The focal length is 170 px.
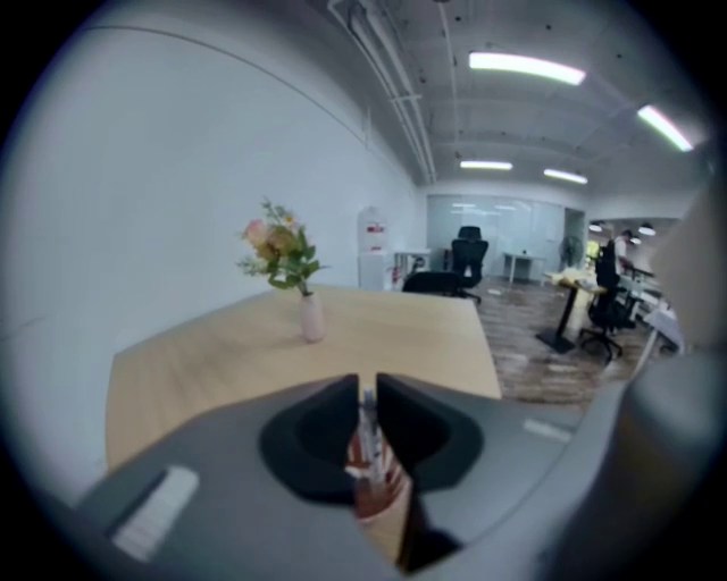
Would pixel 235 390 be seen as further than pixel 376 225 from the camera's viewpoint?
No

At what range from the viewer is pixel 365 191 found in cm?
172.2

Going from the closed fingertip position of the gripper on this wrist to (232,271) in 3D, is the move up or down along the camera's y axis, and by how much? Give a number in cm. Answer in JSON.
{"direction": "up", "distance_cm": 13.8}

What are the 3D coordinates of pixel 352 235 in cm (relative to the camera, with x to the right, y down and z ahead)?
(-11.2, -52.8, 160.0)

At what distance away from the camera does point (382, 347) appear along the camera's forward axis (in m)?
0.384

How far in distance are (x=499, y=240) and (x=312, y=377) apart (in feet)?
17.132

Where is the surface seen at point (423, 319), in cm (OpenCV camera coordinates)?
(18.2, 9.2, 50.9)

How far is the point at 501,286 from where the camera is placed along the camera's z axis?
10.531 feet

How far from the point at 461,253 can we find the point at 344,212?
162.8 cm

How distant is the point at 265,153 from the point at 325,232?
667 millimetres

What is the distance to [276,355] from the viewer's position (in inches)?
14.01

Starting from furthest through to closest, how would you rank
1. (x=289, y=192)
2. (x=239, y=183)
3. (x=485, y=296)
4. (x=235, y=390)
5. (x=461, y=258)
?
(x=485, y=296), (x=461, y=258), (x=289, y=192), (x=239, y=183), (x=235, y=390)

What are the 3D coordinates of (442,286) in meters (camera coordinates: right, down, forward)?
(0.552, -0.025, 1.144)

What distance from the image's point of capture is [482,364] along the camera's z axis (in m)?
0.295

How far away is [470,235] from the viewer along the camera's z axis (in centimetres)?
203.0

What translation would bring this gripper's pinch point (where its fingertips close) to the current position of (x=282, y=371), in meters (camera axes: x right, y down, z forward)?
(-0.174, 0.112, 0.197)

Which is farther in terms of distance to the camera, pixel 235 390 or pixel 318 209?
pixel 318 209

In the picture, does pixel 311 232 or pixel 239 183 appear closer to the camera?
pixel 239 183

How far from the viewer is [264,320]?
0.527 metres

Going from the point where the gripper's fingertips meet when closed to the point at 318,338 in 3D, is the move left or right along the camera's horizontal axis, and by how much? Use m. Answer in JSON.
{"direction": "left", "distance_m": 0.123}

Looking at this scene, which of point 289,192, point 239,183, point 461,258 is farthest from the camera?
point 461,258

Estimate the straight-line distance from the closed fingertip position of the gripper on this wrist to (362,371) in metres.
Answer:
0.227

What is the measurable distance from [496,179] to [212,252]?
5645mm

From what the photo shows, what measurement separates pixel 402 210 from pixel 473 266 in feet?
5.543

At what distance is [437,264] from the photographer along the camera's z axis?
4.629 meters

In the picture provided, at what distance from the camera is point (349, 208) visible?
4.910ft

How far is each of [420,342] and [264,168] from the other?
41.86 inches
